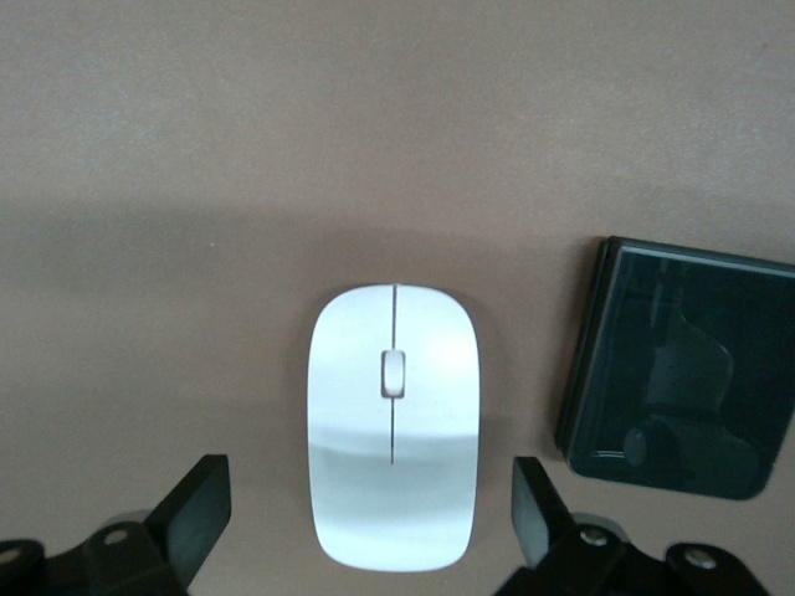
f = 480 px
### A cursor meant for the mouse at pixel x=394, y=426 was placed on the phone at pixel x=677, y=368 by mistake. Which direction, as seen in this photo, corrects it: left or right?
left

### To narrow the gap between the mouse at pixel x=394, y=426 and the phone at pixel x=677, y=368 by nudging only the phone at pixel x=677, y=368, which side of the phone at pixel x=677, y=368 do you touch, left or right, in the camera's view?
right

